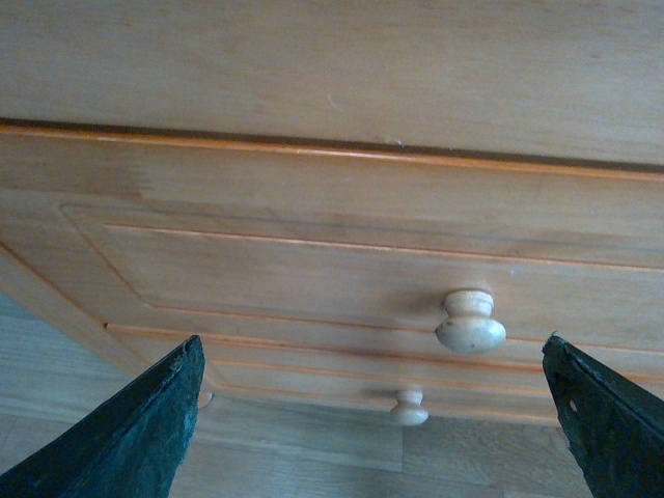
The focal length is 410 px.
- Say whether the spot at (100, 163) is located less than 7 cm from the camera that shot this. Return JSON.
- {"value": false}
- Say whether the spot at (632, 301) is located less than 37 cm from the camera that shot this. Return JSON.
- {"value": true}
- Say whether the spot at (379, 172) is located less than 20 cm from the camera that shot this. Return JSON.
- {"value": true}
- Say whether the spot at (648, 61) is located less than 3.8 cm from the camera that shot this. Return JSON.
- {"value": false}
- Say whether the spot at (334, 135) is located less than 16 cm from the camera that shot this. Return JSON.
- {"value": true}
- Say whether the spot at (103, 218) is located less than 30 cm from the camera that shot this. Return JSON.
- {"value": true}
